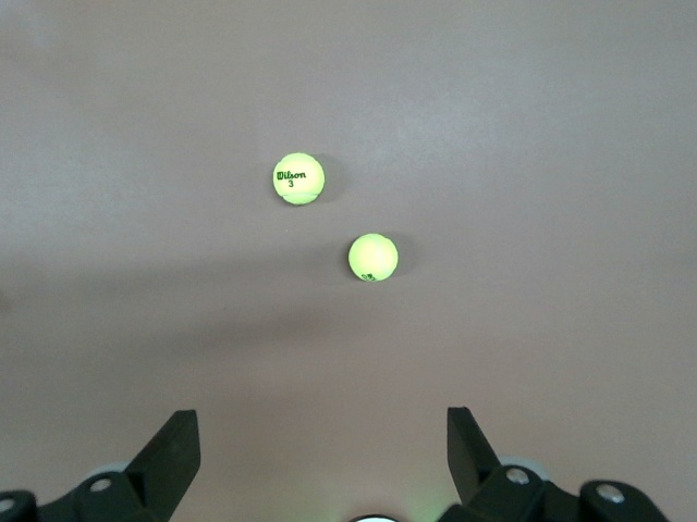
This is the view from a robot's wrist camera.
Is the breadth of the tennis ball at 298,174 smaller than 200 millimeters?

Yep

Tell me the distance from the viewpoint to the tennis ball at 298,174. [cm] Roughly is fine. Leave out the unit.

54

